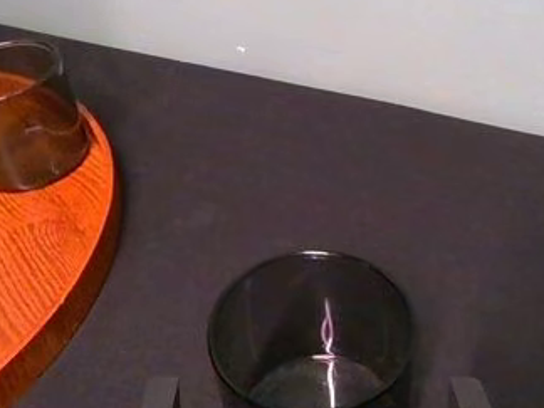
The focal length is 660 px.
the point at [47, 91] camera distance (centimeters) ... 34.2
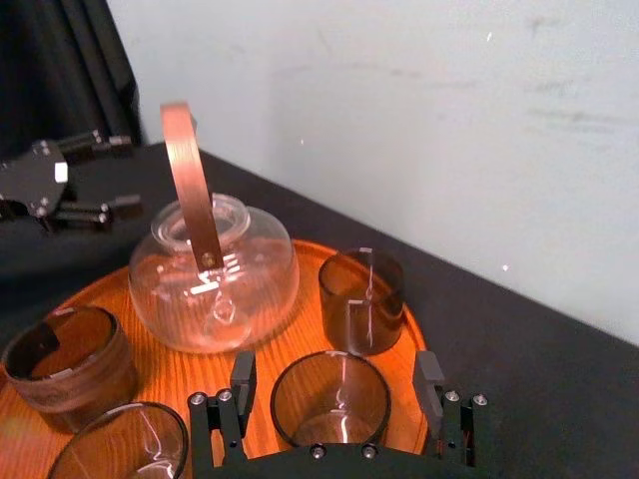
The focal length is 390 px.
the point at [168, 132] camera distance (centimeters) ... 24.9
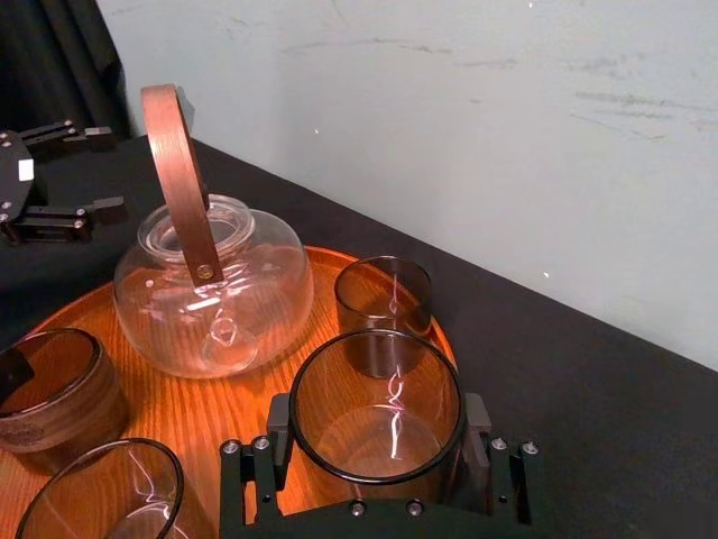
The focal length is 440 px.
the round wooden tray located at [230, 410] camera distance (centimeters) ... 29.4
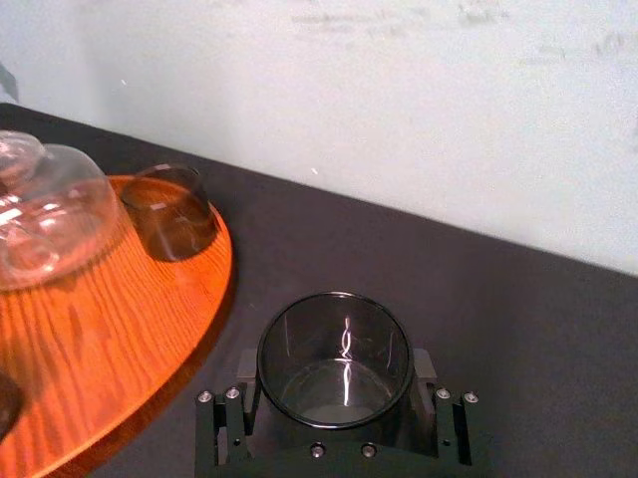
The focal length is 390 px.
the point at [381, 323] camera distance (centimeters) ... 18.7
